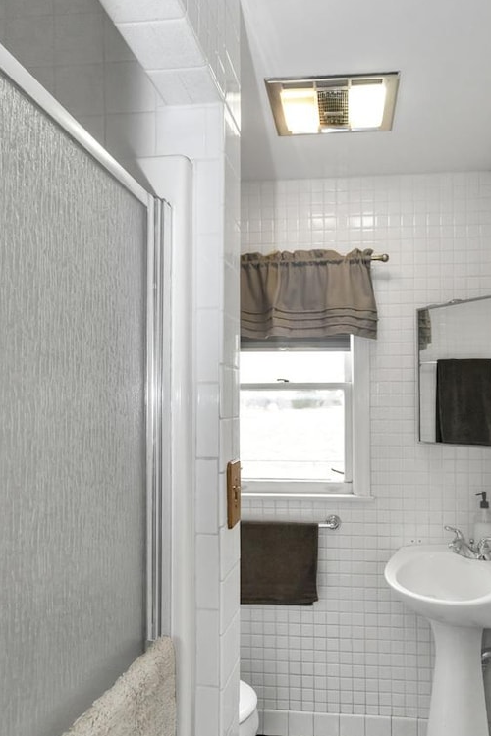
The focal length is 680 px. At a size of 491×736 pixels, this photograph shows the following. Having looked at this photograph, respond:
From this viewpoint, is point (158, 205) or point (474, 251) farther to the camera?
point (474, 251)

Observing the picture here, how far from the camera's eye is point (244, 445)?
3187mm

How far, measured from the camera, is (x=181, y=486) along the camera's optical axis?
1344 mm

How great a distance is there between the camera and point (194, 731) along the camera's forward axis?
4.62 ft

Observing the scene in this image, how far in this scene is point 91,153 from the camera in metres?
1.04

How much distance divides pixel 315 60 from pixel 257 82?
0.73ft

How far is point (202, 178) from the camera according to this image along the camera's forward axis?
1485 millimetres

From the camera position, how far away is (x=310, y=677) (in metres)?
3.04

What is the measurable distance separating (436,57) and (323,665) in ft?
8.21

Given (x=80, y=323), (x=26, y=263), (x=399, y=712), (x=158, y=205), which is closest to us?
(x=26, y=263)

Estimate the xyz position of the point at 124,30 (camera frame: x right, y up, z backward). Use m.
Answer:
(-0.22, 0.62, -1.27)

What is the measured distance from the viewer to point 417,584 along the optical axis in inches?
111

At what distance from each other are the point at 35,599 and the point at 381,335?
2.45 m

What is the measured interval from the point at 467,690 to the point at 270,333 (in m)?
1.64

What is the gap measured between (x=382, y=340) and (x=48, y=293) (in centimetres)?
236

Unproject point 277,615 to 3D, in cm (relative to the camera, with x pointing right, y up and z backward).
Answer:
(15, -113, -307)

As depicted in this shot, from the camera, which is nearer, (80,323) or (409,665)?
(80,323)

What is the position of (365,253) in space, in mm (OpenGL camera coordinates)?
(537, 510, -3026)

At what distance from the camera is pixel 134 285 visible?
124cm

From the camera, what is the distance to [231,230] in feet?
5.23

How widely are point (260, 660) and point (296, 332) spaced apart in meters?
1.51

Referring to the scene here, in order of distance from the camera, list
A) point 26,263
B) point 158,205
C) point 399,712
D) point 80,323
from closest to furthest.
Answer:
point 26,263 < point 80,323 < point 158,205 < point 399,712

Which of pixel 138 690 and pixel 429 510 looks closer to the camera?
pixel 138 690
